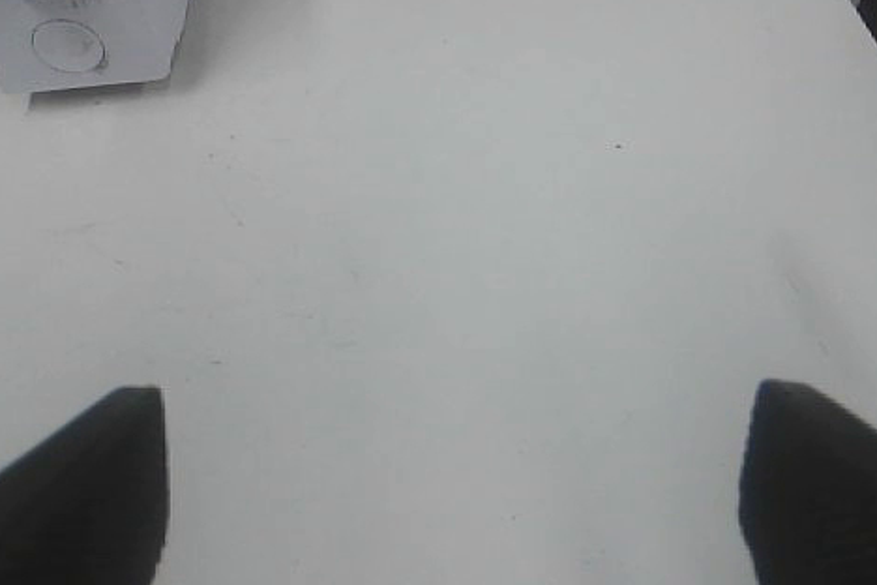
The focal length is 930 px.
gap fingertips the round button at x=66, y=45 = 0.443 meters.
